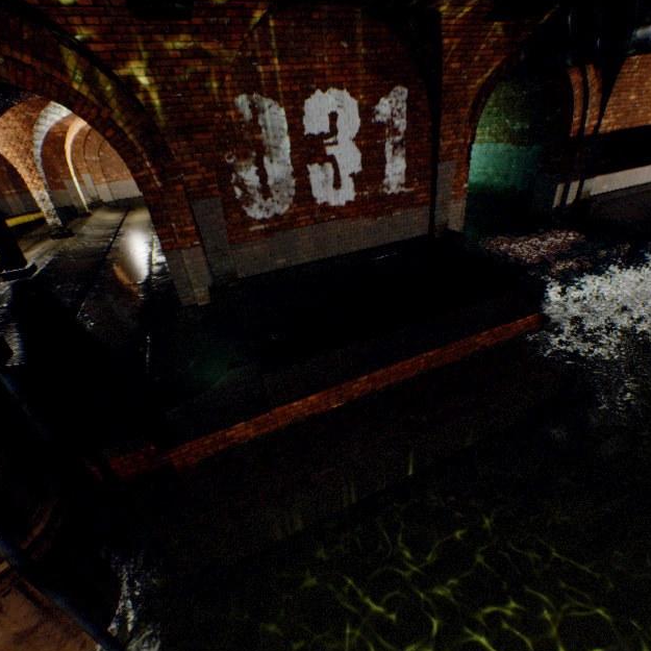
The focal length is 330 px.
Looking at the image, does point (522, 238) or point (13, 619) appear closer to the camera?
point (13, 619)

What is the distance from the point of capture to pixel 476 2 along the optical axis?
4845 mm

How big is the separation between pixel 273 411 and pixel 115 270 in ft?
28.0

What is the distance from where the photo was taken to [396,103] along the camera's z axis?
20.7 ft

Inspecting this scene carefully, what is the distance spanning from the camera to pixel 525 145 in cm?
1019

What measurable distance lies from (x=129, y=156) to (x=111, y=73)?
3.41 ft

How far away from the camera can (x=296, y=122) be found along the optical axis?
227 inches

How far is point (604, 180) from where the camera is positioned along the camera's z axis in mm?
9659

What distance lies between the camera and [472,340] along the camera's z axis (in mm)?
6726

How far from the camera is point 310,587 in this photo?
262 inches

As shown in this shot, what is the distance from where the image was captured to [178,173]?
5280mm

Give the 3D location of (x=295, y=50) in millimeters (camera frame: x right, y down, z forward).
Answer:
(-483, -4386, 5311)

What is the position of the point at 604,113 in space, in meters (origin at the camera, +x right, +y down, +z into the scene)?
(6.89, -5.23, 8.18)

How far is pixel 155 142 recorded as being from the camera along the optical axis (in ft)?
16.4

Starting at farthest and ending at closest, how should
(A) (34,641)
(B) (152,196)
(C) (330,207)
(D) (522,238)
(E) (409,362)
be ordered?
1. (D) (522,238)
2. (C) (330,207)
3. (E) (409,362)
4. (B) (152,196)
5. (A) (34,641)

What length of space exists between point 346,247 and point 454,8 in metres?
4.03

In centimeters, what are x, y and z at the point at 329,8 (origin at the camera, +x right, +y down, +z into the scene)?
(7, -500, 526)

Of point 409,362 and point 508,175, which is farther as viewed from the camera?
point 508,175

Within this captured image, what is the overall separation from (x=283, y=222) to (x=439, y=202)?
3.58 metres

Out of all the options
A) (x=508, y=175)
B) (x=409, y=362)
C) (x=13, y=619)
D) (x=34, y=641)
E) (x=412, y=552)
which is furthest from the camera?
(x=508, y=175)

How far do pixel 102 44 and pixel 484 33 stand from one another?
566 centimetres

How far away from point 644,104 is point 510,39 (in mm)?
6390

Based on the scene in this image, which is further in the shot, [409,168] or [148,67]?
[409,168]
